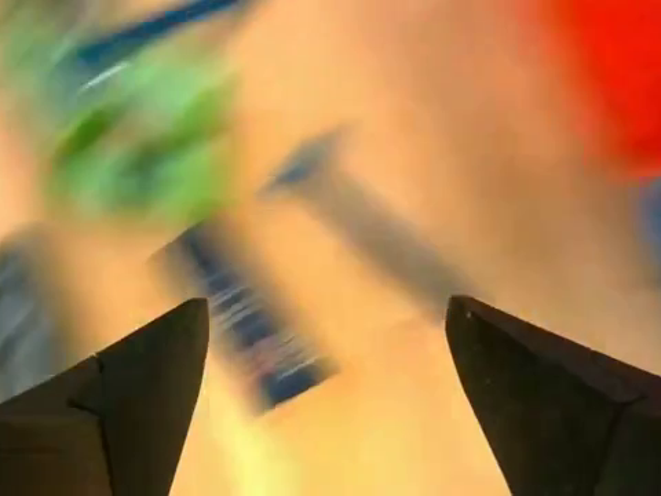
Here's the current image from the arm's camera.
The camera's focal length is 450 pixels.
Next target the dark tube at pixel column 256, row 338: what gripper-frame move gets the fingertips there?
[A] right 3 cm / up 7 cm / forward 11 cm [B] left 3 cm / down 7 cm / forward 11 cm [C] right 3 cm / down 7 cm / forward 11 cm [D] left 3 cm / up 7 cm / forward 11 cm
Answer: [B]
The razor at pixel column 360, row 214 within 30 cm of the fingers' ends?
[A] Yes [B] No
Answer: [A]
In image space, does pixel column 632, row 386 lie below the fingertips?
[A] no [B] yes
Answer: [B]
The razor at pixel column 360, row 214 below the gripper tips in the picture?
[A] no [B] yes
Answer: [A]
